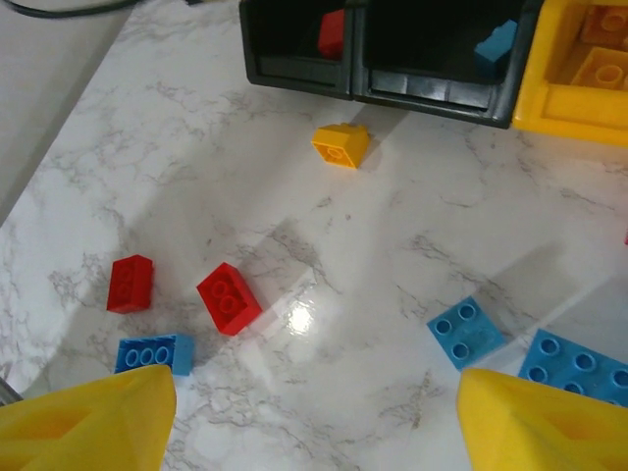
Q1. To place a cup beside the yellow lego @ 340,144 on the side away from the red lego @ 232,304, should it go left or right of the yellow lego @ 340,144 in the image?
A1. Right

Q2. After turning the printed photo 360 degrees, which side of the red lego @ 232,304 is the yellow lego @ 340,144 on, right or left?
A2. Right

